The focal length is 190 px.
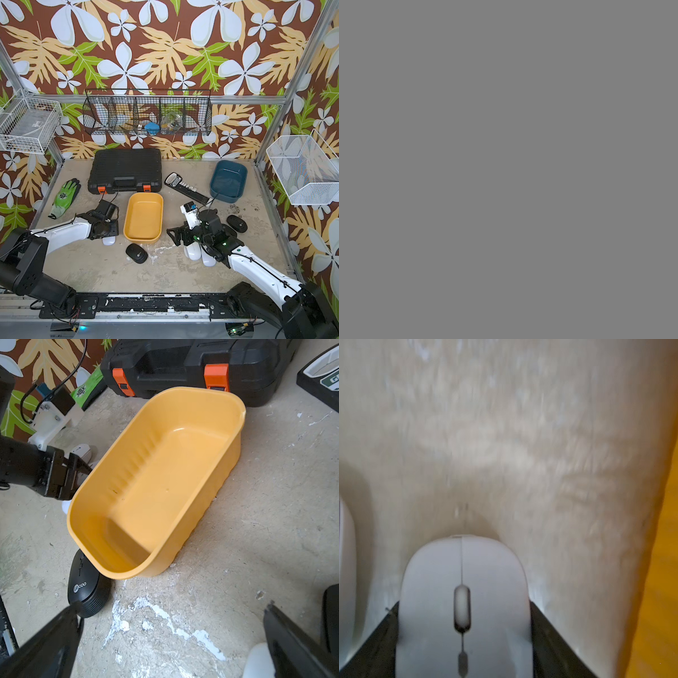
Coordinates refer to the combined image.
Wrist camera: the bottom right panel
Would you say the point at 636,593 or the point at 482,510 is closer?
the point at 482,510

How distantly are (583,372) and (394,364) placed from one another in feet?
0.304

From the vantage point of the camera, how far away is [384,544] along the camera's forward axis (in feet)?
0.279

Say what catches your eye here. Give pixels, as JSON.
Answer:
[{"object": "white mouse", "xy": [464, 603]}]

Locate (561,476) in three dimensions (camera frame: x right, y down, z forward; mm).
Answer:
(26, -15, 105)

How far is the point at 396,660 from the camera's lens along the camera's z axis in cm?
6.3

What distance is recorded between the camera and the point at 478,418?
9.2 centimetres

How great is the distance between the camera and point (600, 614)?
11.8cm

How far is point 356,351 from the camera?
0.075m

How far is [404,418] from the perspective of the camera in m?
0.083

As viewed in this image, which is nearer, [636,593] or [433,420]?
[433,420]

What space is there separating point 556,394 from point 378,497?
10.1cm

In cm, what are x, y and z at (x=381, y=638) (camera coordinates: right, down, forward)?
(-4.6, 4.4, 6.1)

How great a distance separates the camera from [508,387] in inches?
3.73

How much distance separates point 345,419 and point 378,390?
0.81 inches

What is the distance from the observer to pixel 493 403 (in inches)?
3.68

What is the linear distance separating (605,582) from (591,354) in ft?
0.361
